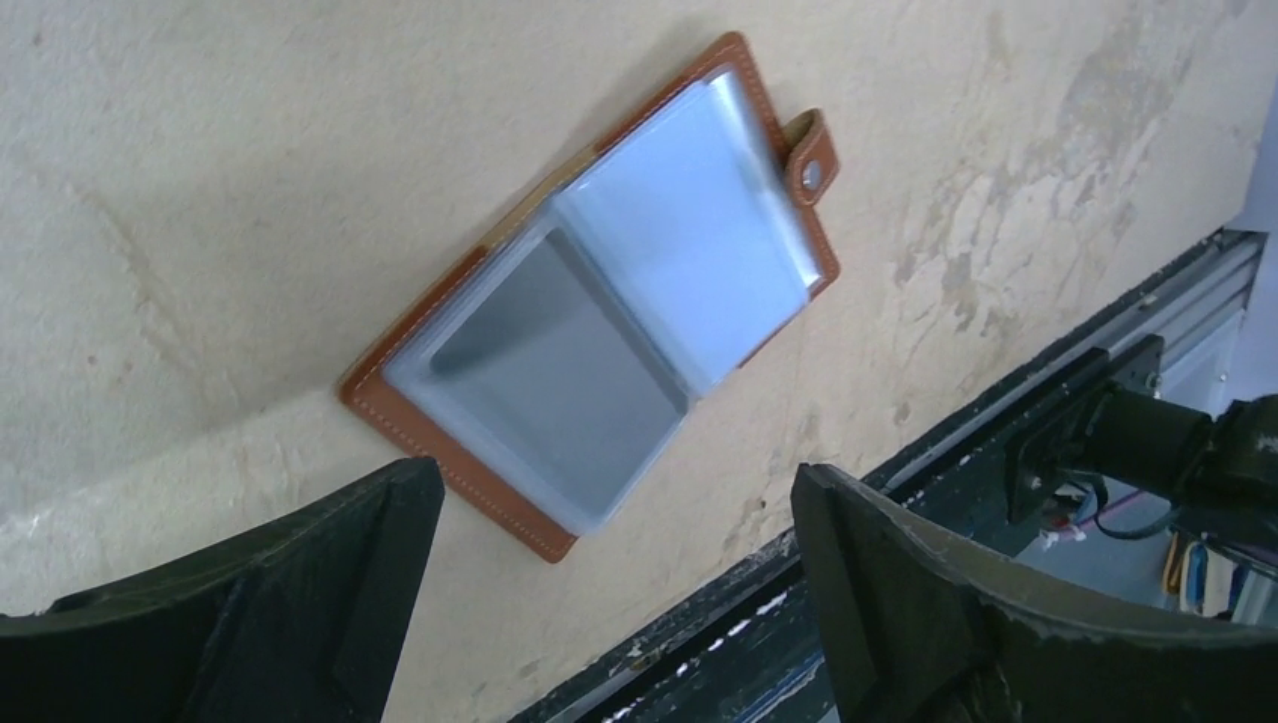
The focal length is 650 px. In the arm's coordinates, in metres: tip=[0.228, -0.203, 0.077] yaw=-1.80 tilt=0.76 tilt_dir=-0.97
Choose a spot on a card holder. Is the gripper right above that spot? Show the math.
Card holder: at (654, 262)
Spot straight below the gripper: (520, 400)
Error right in the image ≈ 0.049 m
Error up in the image ≈ 0.037 m
Image right, in the arm's axes = (cos(yaw), sin(yaw)) = (cos(-1.80), sin(-1.80)) = (-0.227, -0.974)
Image up, in the arm's axes = (-sin(yaw), cos(yaw)) = (0.974, -0.227)
Move = error right · image right + error up · image up = 0.049 · (-0.227, -0.974) + 0.037 · (0.974, -0.227) = (0.025, -0.056) m
Target = tip + move = (0.228, -0.203) + (0.025, -0.056) = (0.253, -0.259) m
Length of the move = √(0.025² + (-0.056)²) = 0.061 m
Lined up (within 0.02 m)? 0.061 ≥ 0.02, so no
